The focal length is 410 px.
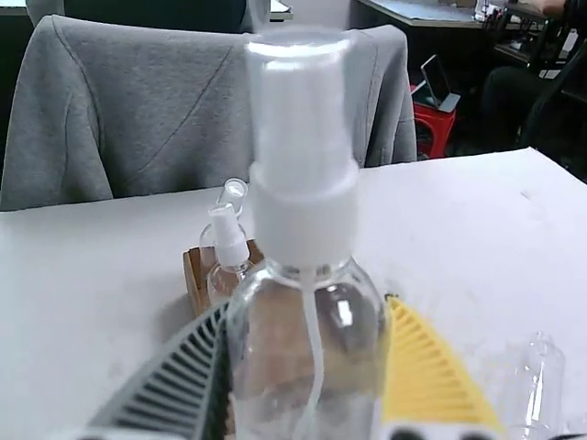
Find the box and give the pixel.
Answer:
[194, 276]

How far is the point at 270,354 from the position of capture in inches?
3.85

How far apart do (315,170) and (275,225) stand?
1.5 cm

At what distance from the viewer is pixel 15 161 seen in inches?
18.73

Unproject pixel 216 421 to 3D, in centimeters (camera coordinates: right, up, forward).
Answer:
(-1.5, -4.0, 8.2)

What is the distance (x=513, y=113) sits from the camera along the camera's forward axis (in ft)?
5.637

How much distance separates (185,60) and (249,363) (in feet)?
1.426

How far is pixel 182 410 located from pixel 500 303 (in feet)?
1.439

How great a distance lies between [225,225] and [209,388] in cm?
20.2

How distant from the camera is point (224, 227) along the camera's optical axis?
284 millimetres

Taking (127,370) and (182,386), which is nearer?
(182,386)

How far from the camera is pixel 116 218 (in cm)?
50.1

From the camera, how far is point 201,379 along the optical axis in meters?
0.088

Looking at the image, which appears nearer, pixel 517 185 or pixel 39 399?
pixel 39 399

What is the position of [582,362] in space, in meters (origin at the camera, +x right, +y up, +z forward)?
(0.272, -0.133, 0.389)

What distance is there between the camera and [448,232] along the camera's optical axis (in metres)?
0.539

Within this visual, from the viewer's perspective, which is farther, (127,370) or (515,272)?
(515,272)

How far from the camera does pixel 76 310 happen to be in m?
0.389
